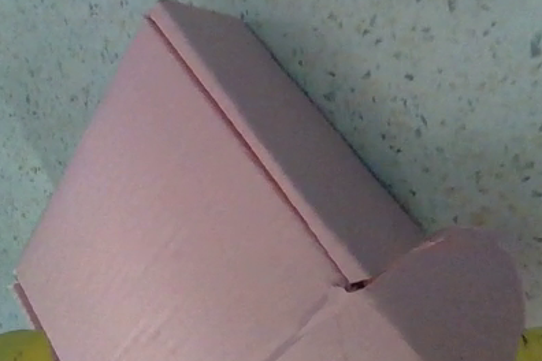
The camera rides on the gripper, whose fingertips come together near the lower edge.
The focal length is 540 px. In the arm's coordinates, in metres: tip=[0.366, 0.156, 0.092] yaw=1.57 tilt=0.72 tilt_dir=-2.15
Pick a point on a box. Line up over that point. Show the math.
Box: at (203, 261)
Where the gripper would land: (383, 291)
Error right in the picture: about -0.057 m
Error up in the picture: about -0.001 m
Picture right, in the arm's axes = (cos(yaw), sin(yaw)) = (cos(1.57), sin(1.57)) = (0.001, 1.000)
Picture up, in the arm's axes = (-sin(yaw), cos(yaw)) = (-1.000, 0.001)
Move = error right * picture right + error up * picture up = -0.057 * (0.001, 1.000) + (-0.001) * (-1.000, 0.001) = (0.001, -0.057) m
Goal = tip + move = (0.366, 0.156) + (0.001, -0.057) = (0.367, 0.099) m
Distance to move = sqrt(0.001^2 + (-0.057)^2) = 0.057 m
Lined up before moving (within 0.02 m)? 0.057 >= 0.02, so no
